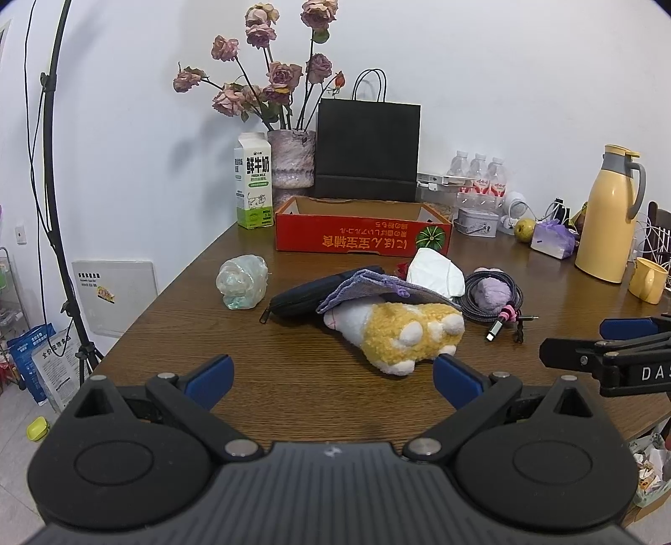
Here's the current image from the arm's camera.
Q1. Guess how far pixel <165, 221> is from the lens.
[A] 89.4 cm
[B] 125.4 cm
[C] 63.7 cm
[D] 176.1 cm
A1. A

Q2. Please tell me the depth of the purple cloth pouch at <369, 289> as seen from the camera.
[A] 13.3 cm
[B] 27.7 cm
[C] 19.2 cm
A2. B

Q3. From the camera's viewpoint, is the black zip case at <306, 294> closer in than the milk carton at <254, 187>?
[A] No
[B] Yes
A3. B

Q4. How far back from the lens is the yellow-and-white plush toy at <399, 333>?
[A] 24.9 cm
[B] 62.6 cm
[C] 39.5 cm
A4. A

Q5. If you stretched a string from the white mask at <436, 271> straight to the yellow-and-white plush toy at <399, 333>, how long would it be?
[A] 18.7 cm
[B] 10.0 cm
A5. A

